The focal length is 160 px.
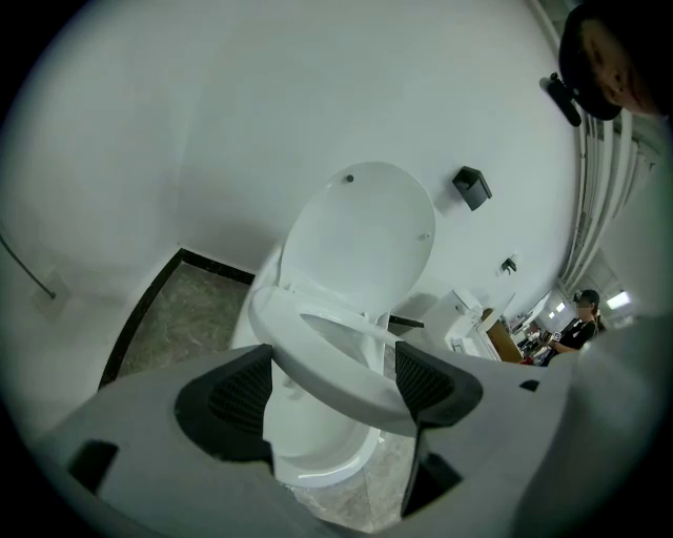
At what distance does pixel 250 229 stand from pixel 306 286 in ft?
1.400

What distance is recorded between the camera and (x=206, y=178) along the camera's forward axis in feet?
1.508

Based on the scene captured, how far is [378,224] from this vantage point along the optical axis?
0.370 m

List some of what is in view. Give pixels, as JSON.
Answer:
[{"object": "seat", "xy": [286, 328]}, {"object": "bowl", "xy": [314, 451]}]

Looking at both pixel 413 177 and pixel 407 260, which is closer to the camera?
pixel 413 177

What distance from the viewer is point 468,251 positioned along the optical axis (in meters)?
0.869

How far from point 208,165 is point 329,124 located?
459mm

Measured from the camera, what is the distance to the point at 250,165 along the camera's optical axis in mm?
471

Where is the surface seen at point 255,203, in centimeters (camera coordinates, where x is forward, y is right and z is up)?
(56.8, -32.2, 25.6)

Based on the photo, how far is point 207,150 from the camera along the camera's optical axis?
0.398 m

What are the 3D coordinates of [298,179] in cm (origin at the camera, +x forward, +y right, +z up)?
(53.3, -14.0, 32.6)

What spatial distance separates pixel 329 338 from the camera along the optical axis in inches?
16.54

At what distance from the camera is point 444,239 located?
786mm

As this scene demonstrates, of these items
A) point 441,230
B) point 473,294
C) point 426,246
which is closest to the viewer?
point 426,246

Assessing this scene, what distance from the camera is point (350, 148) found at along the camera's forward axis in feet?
1.575

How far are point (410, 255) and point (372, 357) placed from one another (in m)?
0.299

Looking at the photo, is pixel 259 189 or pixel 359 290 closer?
pixel 359 290

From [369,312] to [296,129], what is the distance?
643mm
